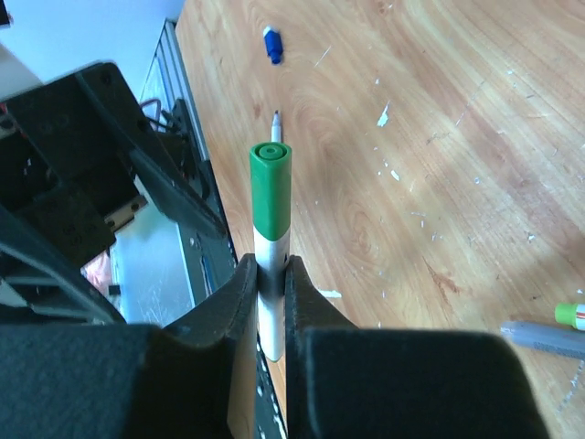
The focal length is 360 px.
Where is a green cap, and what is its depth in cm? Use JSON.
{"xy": [271, 159], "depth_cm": 9.8}
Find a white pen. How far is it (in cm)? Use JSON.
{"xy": [277, 128], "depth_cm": 33.9}
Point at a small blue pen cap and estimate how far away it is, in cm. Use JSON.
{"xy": [272, 41], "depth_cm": 34.5}
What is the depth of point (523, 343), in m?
0.161
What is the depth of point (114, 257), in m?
0.903
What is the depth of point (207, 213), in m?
0.202
